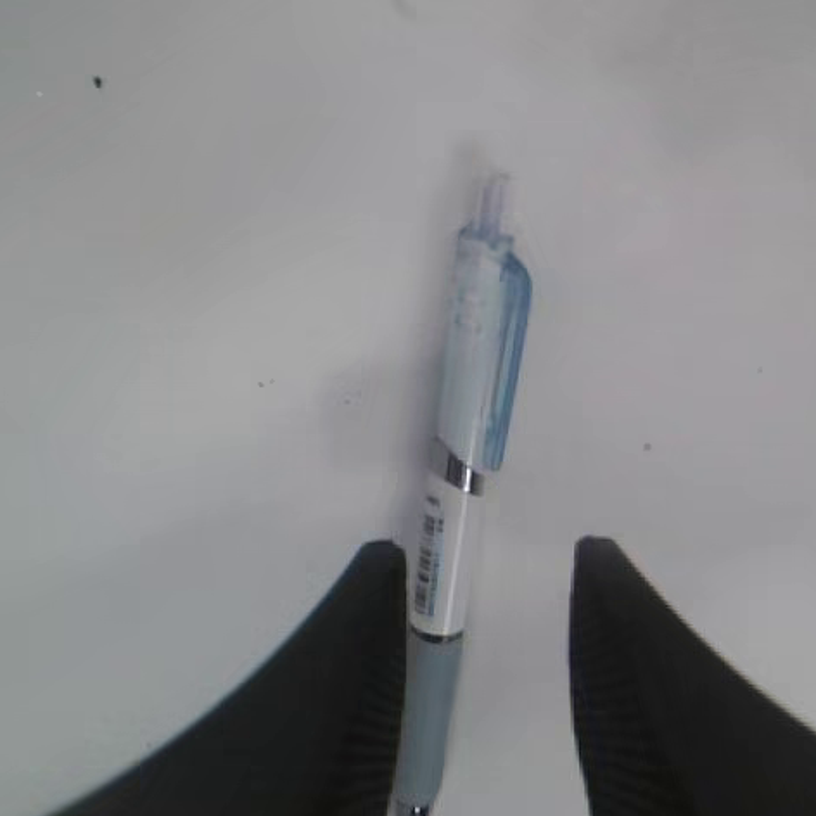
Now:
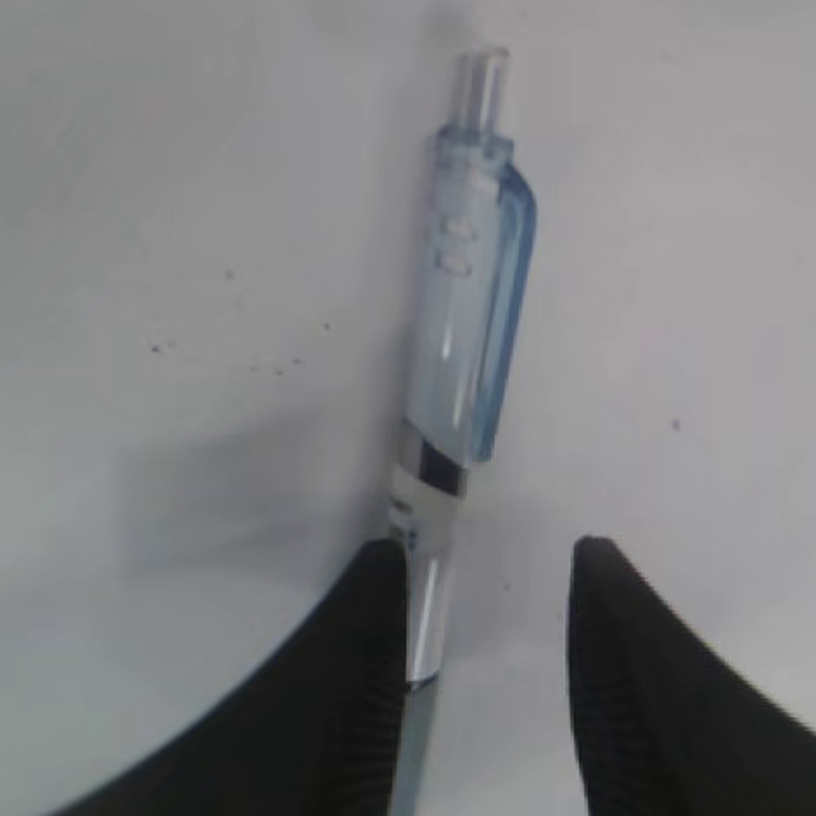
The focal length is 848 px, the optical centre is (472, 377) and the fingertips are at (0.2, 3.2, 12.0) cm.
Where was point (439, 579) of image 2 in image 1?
[462, 556]
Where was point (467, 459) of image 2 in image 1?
[482, 468]
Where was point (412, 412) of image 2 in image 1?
[440, 431]
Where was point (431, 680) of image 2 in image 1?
[458, 635]
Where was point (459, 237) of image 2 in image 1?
[472, 304]
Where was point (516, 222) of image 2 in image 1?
[516, 292]
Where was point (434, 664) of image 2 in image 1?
[459, 624]
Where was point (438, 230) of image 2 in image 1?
[457, 299]
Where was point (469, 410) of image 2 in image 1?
[482, 434]
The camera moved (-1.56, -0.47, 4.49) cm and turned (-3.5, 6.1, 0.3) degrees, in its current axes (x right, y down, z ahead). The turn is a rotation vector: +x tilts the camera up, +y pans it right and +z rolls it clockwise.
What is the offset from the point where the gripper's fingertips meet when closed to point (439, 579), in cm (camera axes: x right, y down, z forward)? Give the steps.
Match in image 1: (462, 556)
Lens distortion: small
With the camera's turn undone = (462, 556) rotated by (3.5, -6.1, -0.3) degrees = (373, 504)
Parallax in y = 504 - 579 = -75 px
Pixels from centre = 504 - 377 = 127 px
Depth = (focal length × move down - pixels from centre × move ahead) / parallax = (848 × (-0.47) - 127 × 4.49) / (-75) = (-398.56 - 570.23) / (-75) = -968.79 / (-75) = 12.9 cm
Right of the camera = (x - centre x) × depth / focal length = (439 - 472) × 12.9 / 848 = -0.5 cm
Down from the camera = (y - centre y) × depth / focal length = (579 - 377) × 12.9 / 848 = 3.1 cm
From the fingertips = (right, down, depth) - fingertips = (-0.5, 3.1, 12.9) - (0.2, 3.2, 12.0) = (-0.7, -0.1, 0.9) cm
Would closing now pinch that exact spot? maybe
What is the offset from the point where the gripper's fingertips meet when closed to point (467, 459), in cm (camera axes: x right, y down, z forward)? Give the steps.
Match in image 1: (482, 468)
Lens distortion: small
With the camera's turn undone = (482, 468) rotated by (3.5, -6.1, -0.3) degrees = (392, 416)
Parallax in x = 392 - 467 = -75 px
Pixels from centre = 392 - 472 = -80 px
Depth = (focal length × move right - pixels from centre × move ahead) / parallax = (848 × (-1.56) - (-80) × 4.49) / (-75) = (-1322.88 - (-359.2)) / (-75) = -963.68 / (-75) = 12.8 cm
Right of the camera = (x - centre x) × depth / focal length = (467 - 472) × 12.8 / 848 = -0.1 cm
Down from the camera = (y - centre y) × depth / focal length = (459 - 377) × 12.8 / 848 = 1.2 cm
From the fingertips = (right, down, depth) - fingertips = (-0.1, 1.2, 12.8) - (0.2, 3.2, 12.0) = (-0.3, -2.0, 0.8) cm
Would closing now pinch that exact spot? maybe
